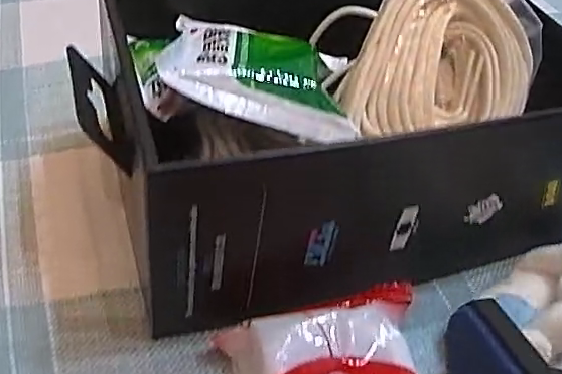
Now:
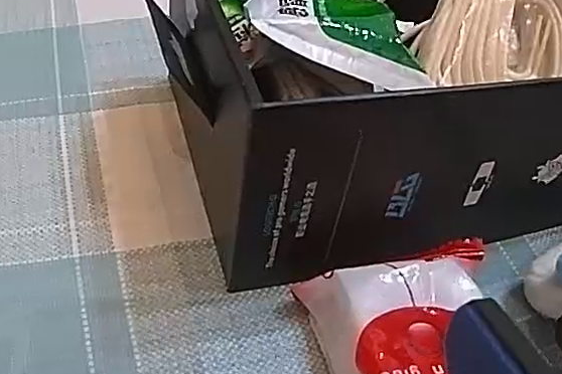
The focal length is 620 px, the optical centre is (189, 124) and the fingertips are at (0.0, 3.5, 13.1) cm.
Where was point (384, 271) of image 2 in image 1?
[301, 321]
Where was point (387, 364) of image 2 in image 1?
out of view
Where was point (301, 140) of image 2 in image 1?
[204, 197]
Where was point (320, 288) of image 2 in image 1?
[239, 337]
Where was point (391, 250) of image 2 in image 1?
[315, 296]
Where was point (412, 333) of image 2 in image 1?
out of view
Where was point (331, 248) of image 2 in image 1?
[251, 296]
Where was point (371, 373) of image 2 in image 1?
out of view
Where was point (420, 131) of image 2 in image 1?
[334, 181]
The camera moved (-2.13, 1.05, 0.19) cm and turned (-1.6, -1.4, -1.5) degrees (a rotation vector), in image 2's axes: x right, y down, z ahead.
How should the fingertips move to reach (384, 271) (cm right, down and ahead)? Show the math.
Match in image 1: (301, 321)
Lens distortion: too large to triangulate
Estimated depth ≈ 16.9 cm
Right of the camera ≈ 5.6 cm
Down from the camera ≈ 4.3 cm
From the fingertips = (right, down, depth) − fingertips = (5.6, 4.3, 16.9) − (0.0, 3.5, 13.1) = (5.6, 0.8, 3.8) cm
Between the fingers? no
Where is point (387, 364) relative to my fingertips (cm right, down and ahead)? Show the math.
Match in image 1: out of view, so can't triangulate
Estimated depth ≈ 14.5 cm
Right of the camera ≈ 5.1 cm
Down from the camera ≈ 6.2 cm
From the fingertips = (right, down, depth) − fingertips = (5.1, 6.2, 14.5) − (0.0, 3.5, 13.1) = (5.1, 2.7, 1.4) cm
Between the fingers? no
